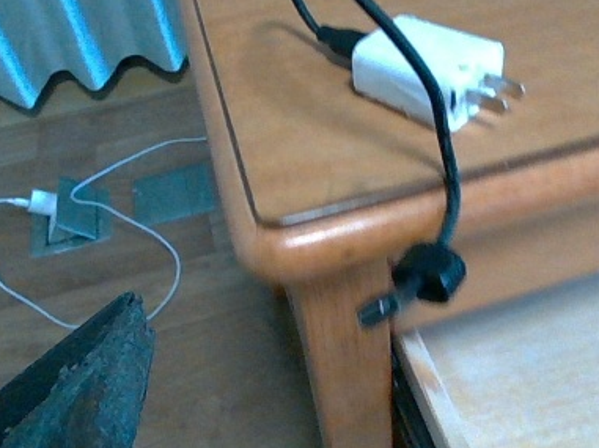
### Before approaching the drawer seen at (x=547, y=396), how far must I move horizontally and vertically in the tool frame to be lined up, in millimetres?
Right by 115mm and down by 221mm

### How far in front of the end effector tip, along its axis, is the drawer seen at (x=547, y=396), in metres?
Approximately 0.180m

